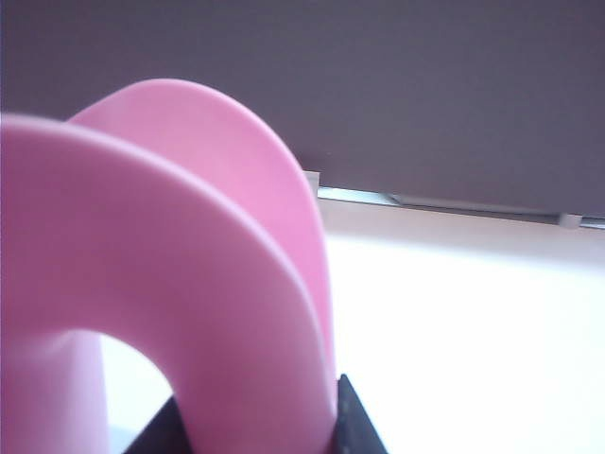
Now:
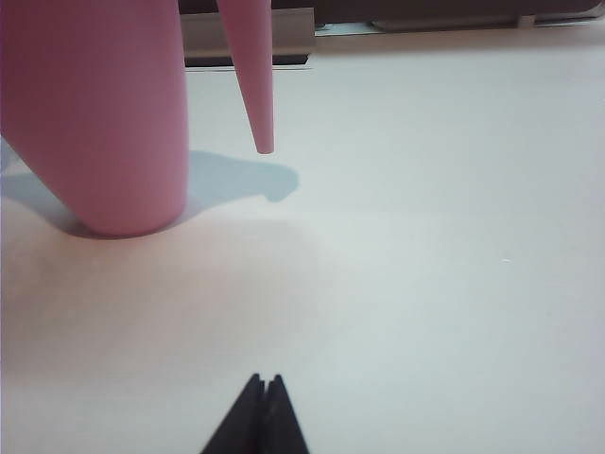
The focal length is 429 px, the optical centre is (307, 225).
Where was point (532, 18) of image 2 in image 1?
[579, 218]
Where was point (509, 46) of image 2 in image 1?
[564, 258]
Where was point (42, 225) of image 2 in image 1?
out of view
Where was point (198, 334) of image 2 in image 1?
out of view
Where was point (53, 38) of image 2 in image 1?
out of view
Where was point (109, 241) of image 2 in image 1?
out of view
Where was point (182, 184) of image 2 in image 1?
out of view
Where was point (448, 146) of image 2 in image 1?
out of view
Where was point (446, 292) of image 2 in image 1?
out of view
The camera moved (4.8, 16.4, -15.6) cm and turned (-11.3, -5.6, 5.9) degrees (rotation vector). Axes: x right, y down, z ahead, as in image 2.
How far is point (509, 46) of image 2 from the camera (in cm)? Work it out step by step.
In image 1: (564, 258)
Lens distortion: small
Corrected for the turn = (564, 258) rotated by (11.3, 5.6, -5.9) degrees = (626, 141)
Disparity in x = 626 - 509 = 117 px
Pixels from centre = 626 - 307 = 319 px
Depth = (focal length · move right - pixels from centre · move ahead) / disparity = (429 · 4.8 - 319 · (-15.6)) / 117 = (2059.2 - (-4976.4)) / 117 = 7035.6 / 117 = 60.1 cm
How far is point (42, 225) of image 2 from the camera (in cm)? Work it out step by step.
In image 1: out of view, so can't triangulate
Depth ≈ 36.0 cm
